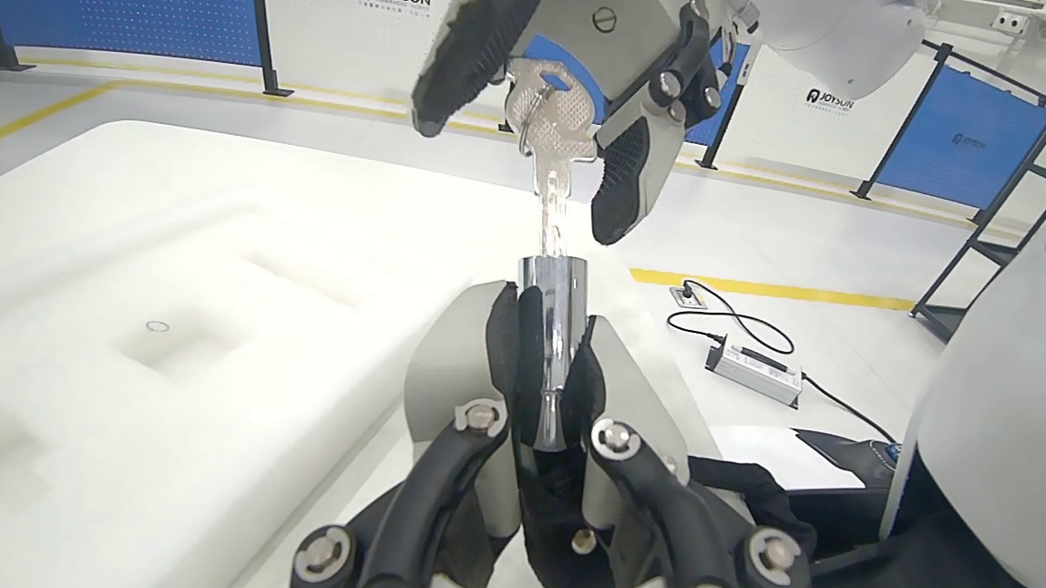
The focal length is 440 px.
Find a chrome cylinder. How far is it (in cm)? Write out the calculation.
Pixel: (561, 279)
Opposite edges: (550, 450), (553, 257)
Size in pixels = sqrt((553 - 550)^2 + (450 - 257)^2) = 193 px
Physical size: about 5.2 cm
Depth = focal length * physical size / size in pixels = 440 * 5.2 / 193 = 11.9 cm
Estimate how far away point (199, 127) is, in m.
1.98
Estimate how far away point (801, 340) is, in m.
1.64
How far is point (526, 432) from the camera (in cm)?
11.6
